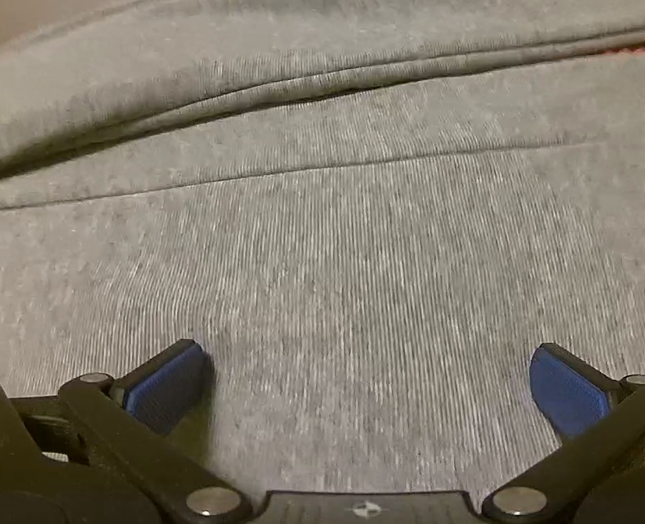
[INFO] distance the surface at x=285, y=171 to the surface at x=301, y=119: 1.4in
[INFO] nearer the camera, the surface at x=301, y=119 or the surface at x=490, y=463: the surface at x=490, y=463
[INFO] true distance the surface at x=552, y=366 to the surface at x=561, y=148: 4.1in
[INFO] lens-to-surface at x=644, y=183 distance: 6.1in
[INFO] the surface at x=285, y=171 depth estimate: 7.6in
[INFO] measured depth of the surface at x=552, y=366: 4.0in
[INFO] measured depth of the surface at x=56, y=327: 6.3in
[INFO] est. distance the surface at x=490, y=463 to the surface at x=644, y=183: 4.6in
